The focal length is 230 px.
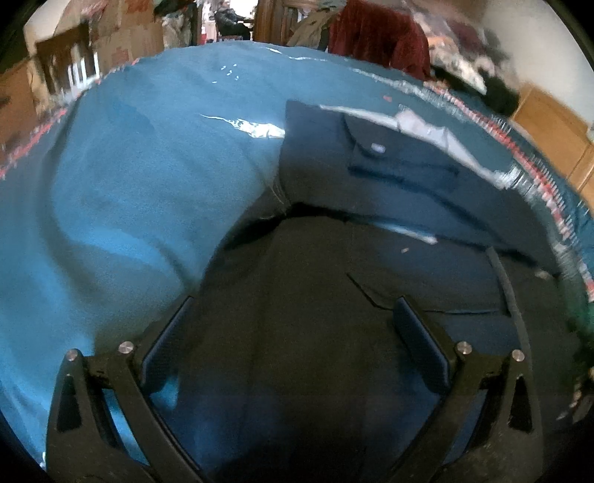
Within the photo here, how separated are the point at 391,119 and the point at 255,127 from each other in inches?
9.41

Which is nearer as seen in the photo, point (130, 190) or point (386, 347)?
point (386, 347)

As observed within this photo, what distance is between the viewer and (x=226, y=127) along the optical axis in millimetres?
213

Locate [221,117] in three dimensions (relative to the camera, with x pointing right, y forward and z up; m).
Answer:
(-0.080, 0.226, 0.134)

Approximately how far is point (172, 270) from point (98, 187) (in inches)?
4.40

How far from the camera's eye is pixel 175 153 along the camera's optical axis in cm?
17.2

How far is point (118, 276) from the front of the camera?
0.318 ft

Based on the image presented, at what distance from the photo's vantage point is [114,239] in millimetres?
110

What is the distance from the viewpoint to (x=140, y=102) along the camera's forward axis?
0.22 meters

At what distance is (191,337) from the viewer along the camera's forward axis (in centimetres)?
8.4

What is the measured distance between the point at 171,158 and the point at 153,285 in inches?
4.64

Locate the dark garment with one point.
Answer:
(319, 297)

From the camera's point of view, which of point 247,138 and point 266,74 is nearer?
point 247,138

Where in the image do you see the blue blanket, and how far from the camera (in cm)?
[130,178], 14.4 cm

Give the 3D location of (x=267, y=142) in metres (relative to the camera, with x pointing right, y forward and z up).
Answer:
(-0.024, 0.208, 0.091)

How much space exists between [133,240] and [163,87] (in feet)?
0.95

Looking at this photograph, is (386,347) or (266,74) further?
(266,74)

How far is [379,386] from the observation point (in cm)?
7.2

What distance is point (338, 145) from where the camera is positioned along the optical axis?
19.4 centimetres
